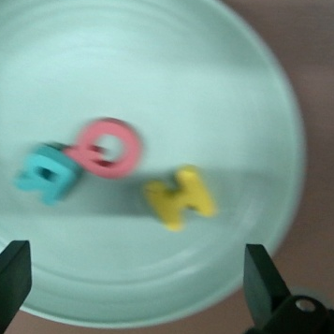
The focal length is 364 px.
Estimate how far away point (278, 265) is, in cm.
22.6
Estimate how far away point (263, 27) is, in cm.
17.7
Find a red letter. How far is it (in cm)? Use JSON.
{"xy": [106, 150], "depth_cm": 19.6}
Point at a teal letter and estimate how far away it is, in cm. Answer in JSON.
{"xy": [49, 173], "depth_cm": 19.4}
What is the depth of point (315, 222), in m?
0.215
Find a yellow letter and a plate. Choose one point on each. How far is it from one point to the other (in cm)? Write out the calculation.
Yellow letter: at (180, 197), depth ~ 19.8 cm
Plate: at (92, 38), depth ~ 17.7 cm
Gap across the image ~ 9.3 cm
Depth gap = 19.8 - 17.7 = 2.1 cm
Straight-line distance = sqrt(gap across the image**2 + depth gap**2) = sqrt(9.3**2 + 2.1**2) = 9.5 cm
